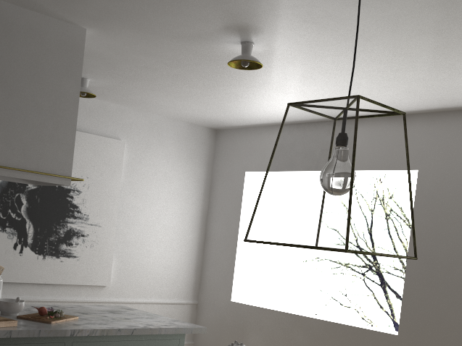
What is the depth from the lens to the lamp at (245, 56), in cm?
359.7
